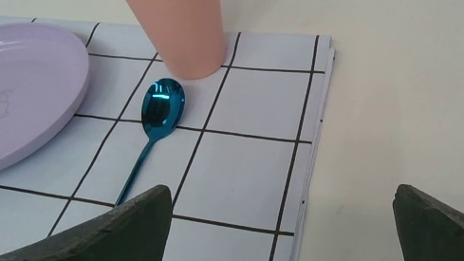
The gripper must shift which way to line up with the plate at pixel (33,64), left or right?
From what I can see, left.

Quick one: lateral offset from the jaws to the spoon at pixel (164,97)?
It's 10.1 centimeters to the left.

